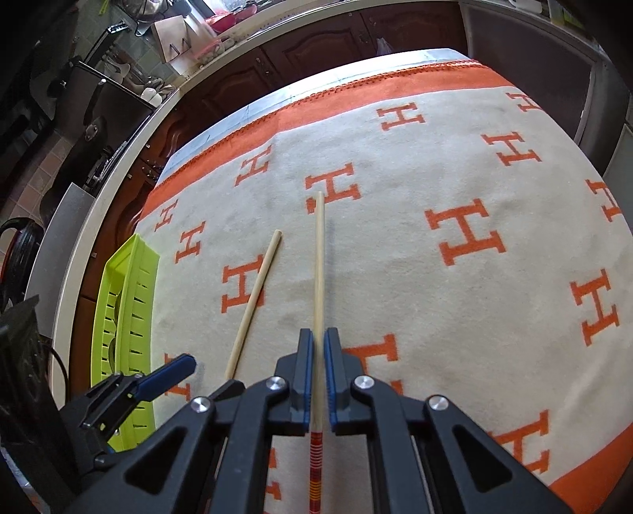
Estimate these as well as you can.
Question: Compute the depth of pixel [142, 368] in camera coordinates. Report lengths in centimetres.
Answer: 19.6 cm

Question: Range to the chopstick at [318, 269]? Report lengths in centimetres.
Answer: 14.8 cm

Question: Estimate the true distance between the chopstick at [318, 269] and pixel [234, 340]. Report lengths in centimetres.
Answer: 9.1 cm

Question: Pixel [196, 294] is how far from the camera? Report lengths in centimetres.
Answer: 21.4 cm

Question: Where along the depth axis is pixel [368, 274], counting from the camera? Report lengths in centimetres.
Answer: 15.4 cm

